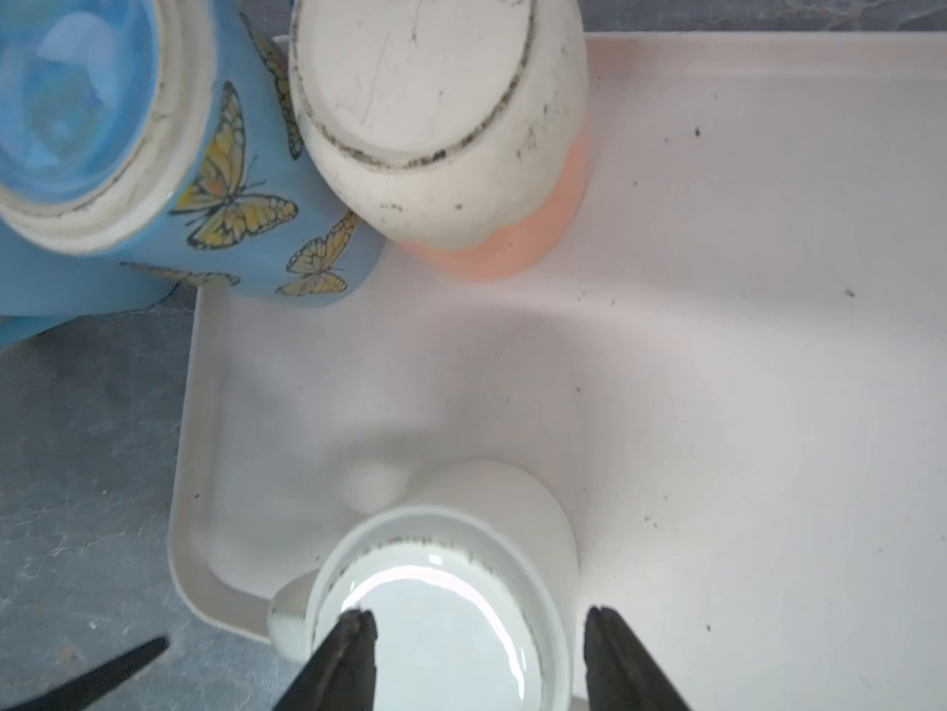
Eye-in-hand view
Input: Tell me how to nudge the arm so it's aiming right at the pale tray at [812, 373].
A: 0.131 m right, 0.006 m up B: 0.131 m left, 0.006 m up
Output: A
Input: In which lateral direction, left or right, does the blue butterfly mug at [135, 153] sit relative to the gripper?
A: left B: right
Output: A
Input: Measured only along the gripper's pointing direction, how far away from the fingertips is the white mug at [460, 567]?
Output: 0.027 m
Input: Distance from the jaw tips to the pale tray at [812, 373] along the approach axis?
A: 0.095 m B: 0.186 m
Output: A
